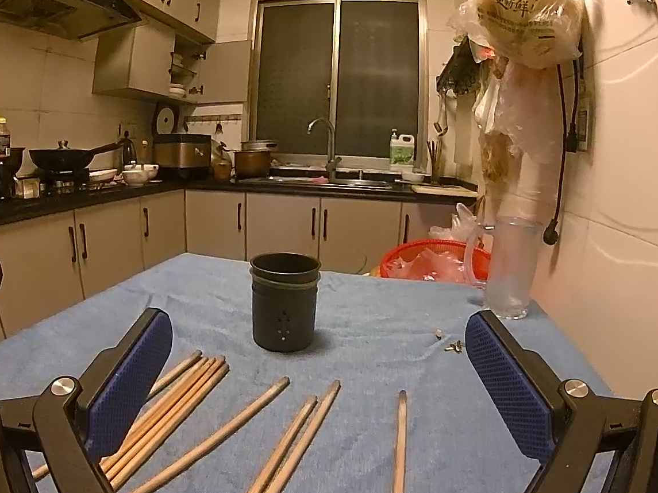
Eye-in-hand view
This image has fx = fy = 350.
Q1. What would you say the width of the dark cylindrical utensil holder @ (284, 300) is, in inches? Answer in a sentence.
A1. The span of the dark cylindrical utensil holder @ (284, 300) from edge to edge is 2.9 in.

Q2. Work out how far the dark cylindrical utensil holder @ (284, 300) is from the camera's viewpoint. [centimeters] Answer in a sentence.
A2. From the lens, the dark cylindrical utensil holder @ (284, 300) is about 37.2 cm away.

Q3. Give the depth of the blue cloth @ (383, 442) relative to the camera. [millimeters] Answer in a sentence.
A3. From the viewpoint of this photo, the blue cloth @ (383, 442) is 240 mm away.

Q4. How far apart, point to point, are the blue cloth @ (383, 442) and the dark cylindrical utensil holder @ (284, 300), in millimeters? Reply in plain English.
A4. Straight-line distance, the blue cloth @ (383, 442) to the dark cylindrical utensil holder @ (284, 300): 184 mm.

